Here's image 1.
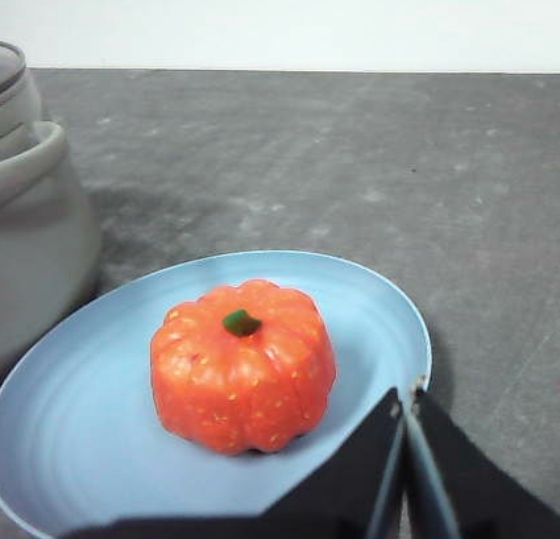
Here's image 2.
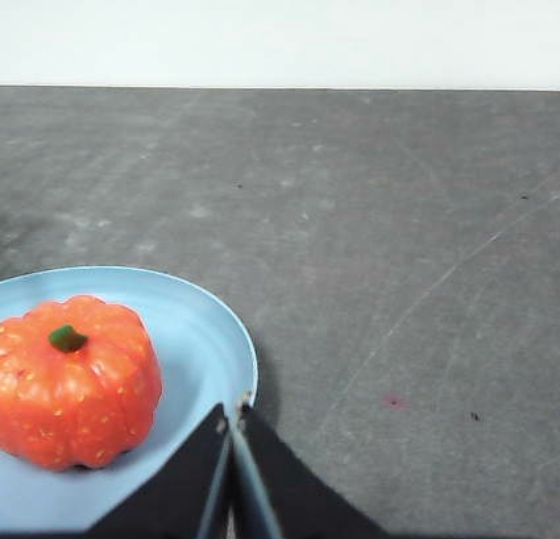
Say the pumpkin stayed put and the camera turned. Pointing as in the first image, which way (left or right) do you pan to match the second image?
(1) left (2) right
2
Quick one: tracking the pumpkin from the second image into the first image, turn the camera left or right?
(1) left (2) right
2
